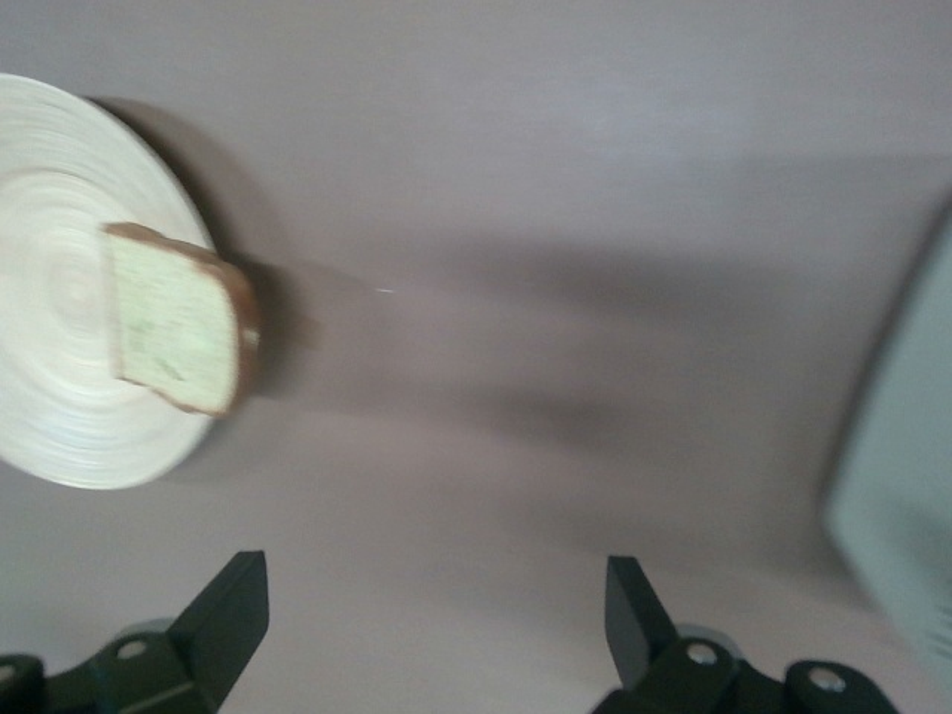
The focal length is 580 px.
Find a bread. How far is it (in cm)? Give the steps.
Pixel: (183, 304)
Endpoints: (178, 241), (191, 411)
Apparent span = √((191 − 178)² + (411 − 241)²) = 170 px
Real span ≈ 11.1 cm
Distance = focal length × real span ÷ apparent span = 580 × 11.1 ÷ 170 = 37.9 cm
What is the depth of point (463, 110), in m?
0.350
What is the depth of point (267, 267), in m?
0.409
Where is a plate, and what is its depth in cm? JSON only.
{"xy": [81, 427], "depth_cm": 46.0}
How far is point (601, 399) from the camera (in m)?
0.382
